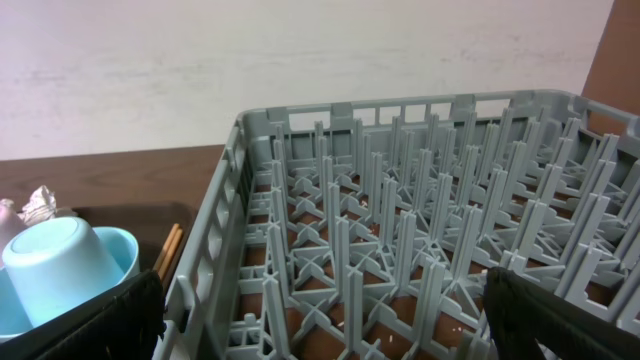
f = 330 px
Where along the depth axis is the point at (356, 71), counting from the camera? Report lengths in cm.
55.9 cm
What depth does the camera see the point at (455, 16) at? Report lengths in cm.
52.6 cm
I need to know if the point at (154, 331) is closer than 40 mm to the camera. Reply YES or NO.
NO
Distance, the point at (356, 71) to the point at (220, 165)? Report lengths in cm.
33.6 cm
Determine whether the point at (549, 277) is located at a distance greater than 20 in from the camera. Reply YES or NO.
NO
